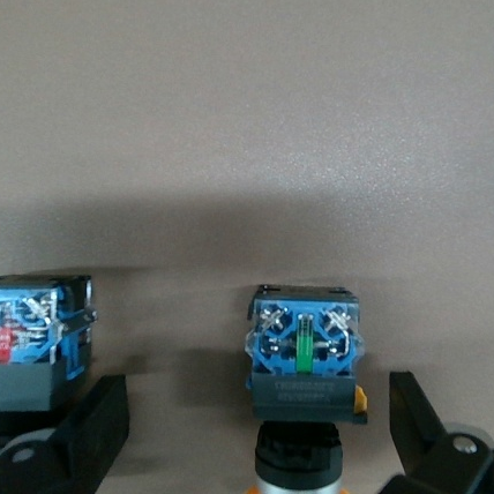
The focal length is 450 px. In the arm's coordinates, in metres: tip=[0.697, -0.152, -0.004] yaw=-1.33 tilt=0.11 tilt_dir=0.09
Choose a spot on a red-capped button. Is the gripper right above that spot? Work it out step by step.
Red-capped button: pixel (14, 344)
Where the gripper would land: (258, 381)
Gap right in the picture ~ -0.075 m
Gap up in the picture ~ 0.022 m
Picture right, in the arm's axes = (cos(yaw), sin(yaw)) = (cos(-1.33), sin(-1.33)) = (0.238, -0.971)
Picture up, in the arm's axes = (-sin(yaw), cos(yaw)) = (0.971, 0.238)
Move = gap right * picture right + gap up * picture up = -0.075 * (0.238, -0.971) + 0.022 * (0.971, 0.238) = (0.004, 0.078) m
Target = tip + move = (0.697, -0.152) + (0.004, 0.078) = (0.701, -0.074) m
Distance to move = sqrt(0.004**2 + 0.078**2) = 0.078 m
Lined up (within 0.02 m)? 0.078 >= 0.02, so no
